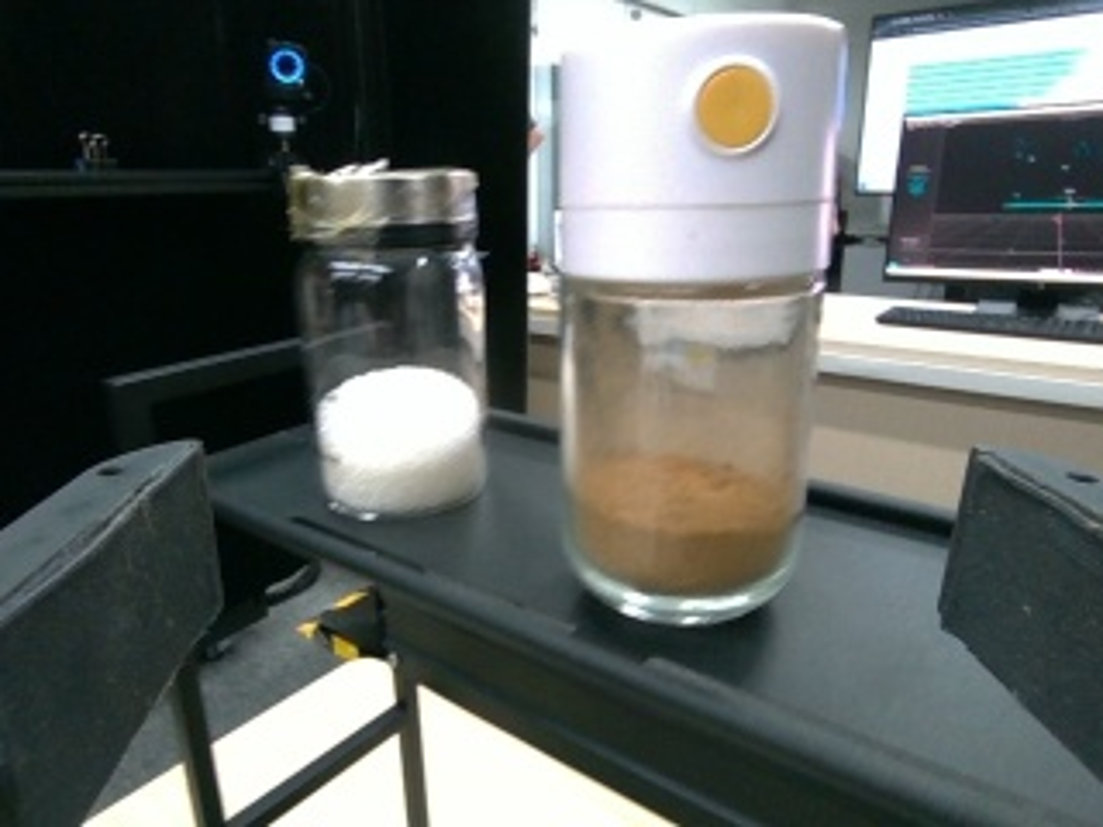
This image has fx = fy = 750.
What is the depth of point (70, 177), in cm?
113.3
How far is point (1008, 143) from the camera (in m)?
1.544
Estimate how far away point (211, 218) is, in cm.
134.3
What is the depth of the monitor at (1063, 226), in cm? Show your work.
Real size ~ 37.4 cm
Edge pixels: (1057, 108), (1067, 294)
Apparent size = sqrt((1067 - 1057)**2 + (294 - 108)**2) = 186 px
Depth = focal length * real size / apparent size = 750 * 37.4 / 186 = 150.8 cm
